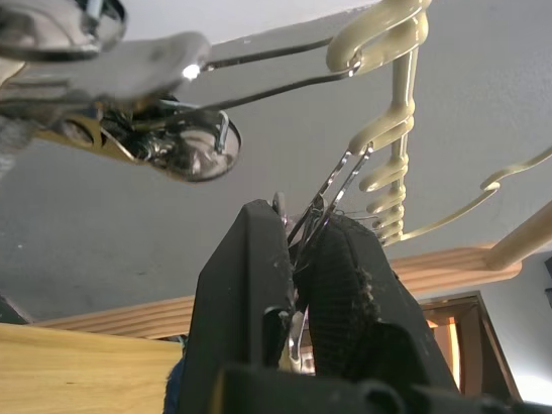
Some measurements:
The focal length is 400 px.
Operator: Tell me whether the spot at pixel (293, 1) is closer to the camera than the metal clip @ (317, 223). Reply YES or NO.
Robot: NO
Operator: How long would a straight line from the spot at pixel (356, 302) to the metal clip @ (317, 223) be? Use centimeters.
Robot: 2.6 centimeters
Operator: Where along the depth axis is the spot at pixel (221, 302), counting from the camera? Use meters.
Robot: 0.067 meters
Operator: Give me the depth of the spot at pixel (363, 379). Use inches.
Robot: 2.7 inches
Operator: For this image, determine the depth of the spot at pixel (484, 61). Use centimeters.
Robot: 66.9 centimeters
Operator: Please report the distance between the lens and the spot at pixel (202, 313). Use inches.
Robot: 2.7 inches
